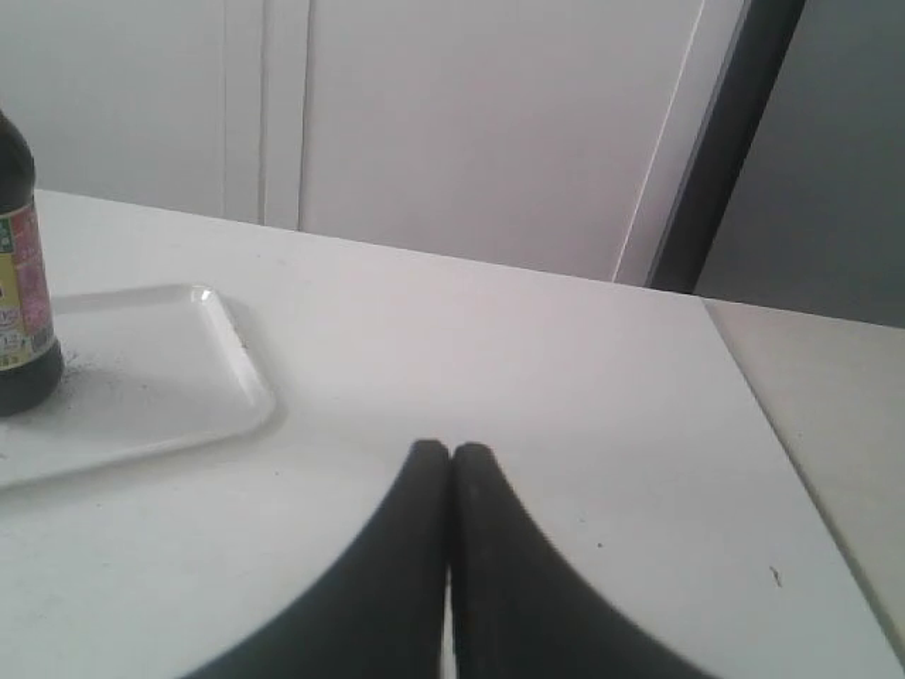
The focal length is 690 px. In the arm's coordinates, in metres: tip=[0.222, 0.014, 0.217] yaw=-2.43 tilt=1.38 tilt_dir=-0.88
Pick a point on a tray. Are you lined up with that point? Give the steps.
Tray: pixel (157, 374)
Going straight down, the gripper lands: below the picture
Gap right in the picture ~ -0.178 m
Gap up in the picture ~ 0.310 m
Picture right, in the arm's axes = (cos(yaw), sin(yaw)) = (cos(-2.43), sin(-2.43)) = (-0.757, -0.653)
Picture up, in the arm's axes = (-sin(yaw), cos(yaw)) = (0.653, -0.757)
Move = gap right * picture right + gap up * picture up = -0.178 * (-0.757, -0.653) + 0.310 * (0.653, -0.757) = (0.337, -0.118) m
New position = tip + move = (0.222, 0.014) + (0.337, -0.118) = (0.559, -0.104) m
Distance to move = sqrt(0.337**2 + (-0.118)**2) = 0.357 m
Lined up (within 0.02 m)? 0.357 >= 0.02, so no
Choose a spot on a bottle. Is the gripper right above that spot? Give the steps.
Bottle: pixel (21, 303)
Going straight down, the gripper lands: below the picture
Gap right in the picture ~ -0.229 m
Gap up in the picture ~ 0.263 m
Picture right, in the arm's axes = (cos(yaw), sin(yaw)) = (cos(-2.43), sin(-2.43)) = (-0.757, -0.653)
Picture up, in the arm's axes = (-sin(yaw), cos(yaw)) = (0.653, -0.757)
Move = gap right * picture right + gap up * picture up = -0.229 * (-0.757, -0.653) + 0.263 * (0.653, -0.757) = (0.345, -0.050) m
New position = tip + move = (0.222, 0.014) + (0.345, -0.050) = (0.567, -0.036) m
Distance to move = sqrt(0.345**2 + (-0.050)**2) = 0.349 m
Lined up (within 0.02 m)? 0.349 >= 0.02, so no
